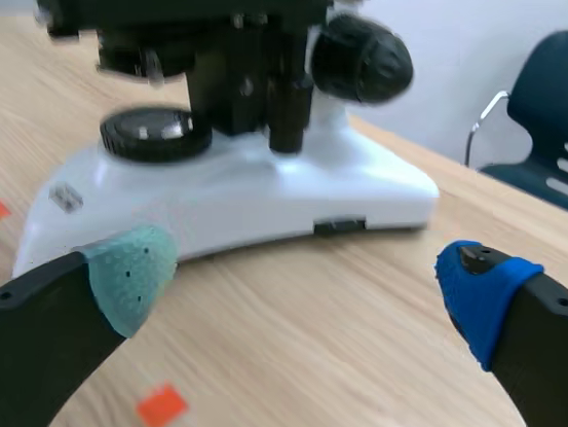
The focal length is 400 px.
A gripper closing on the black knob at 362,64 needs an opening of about 67 millimeters.
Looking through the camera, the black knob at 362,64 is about 252 millimeters away.
